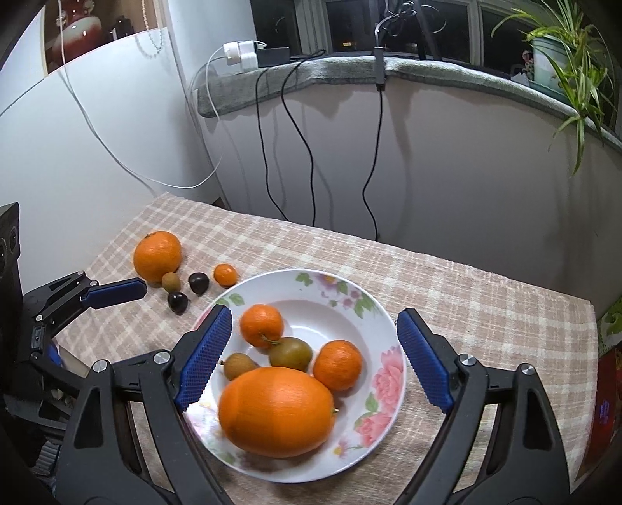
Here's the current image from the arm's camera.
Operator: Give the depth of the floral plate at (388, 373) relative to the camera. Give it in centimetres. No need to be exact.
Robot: 15 cm.
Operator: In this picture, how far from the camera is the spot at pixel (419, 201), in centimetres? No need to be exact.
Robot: 39 cm.
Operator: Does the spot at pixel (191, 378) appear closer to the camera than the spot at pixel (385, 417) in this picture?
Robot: Yes.
